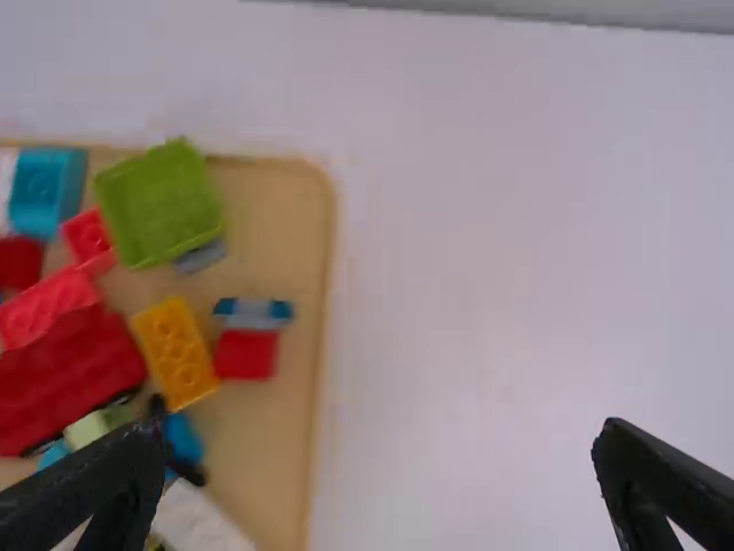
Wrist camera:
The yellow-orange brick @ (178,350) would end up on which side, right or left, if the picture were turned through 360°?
left
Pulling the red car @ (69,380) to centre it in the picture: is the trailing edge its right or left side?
left
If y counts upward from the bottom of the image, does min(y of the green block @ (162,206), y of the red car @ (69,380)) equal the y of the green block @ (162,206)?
no
